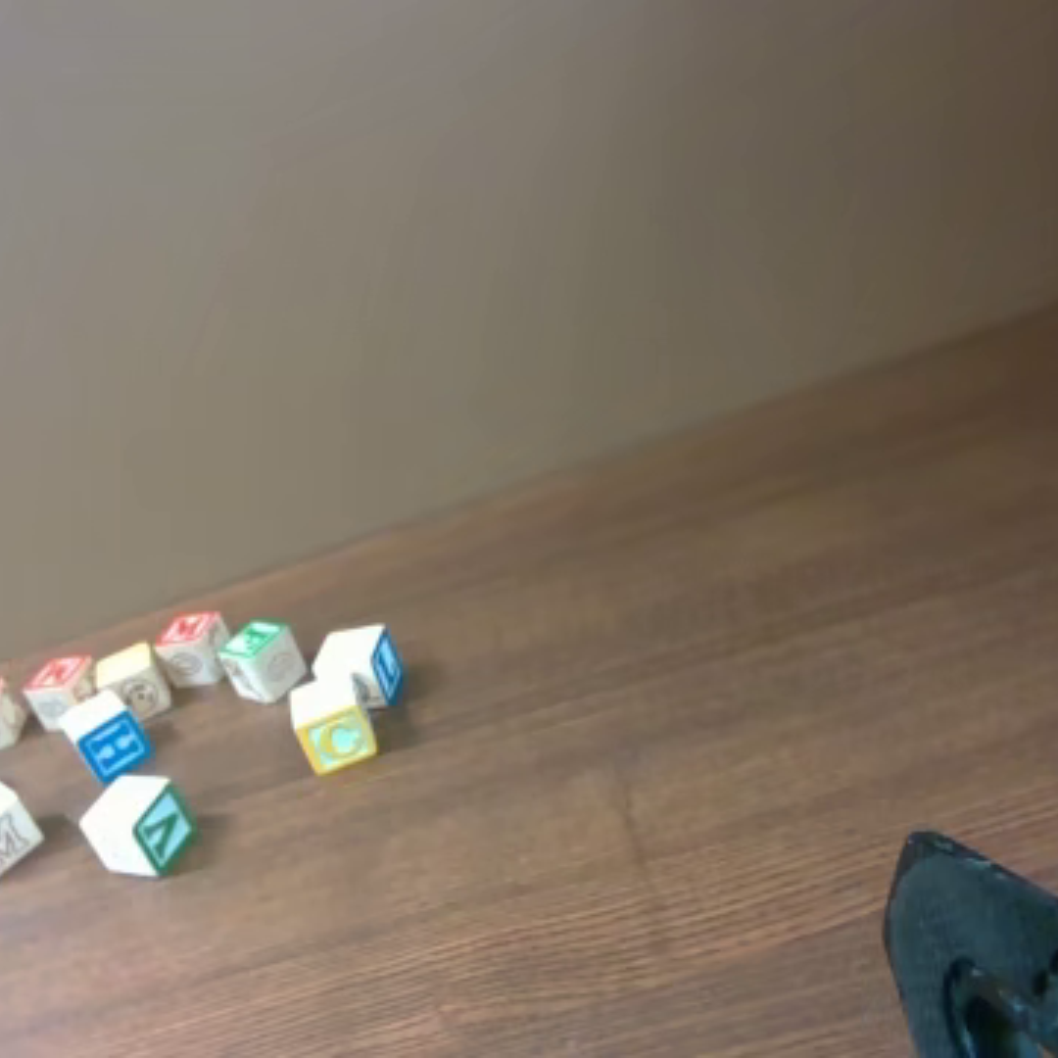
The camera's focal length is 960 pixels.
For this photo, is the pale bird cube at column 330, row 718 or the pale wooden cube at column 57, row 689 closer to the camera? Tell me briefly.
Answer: Closer: the pale bird cube
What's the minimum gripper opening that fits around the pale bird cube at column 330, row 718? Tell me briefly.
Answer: It measures about 3.3cm.
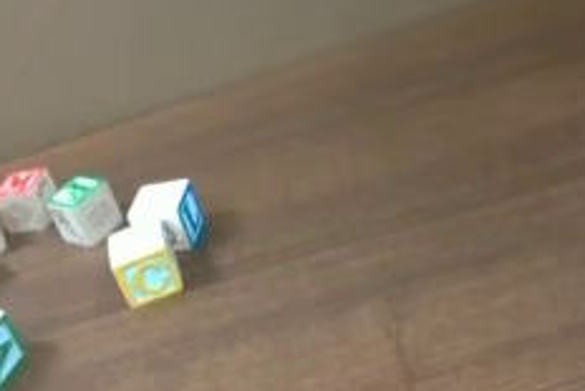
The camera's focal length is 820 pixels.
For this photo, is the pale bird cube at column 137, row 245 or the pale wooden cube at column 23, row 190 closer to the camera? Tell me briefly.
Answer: Closer: the pale bird cube
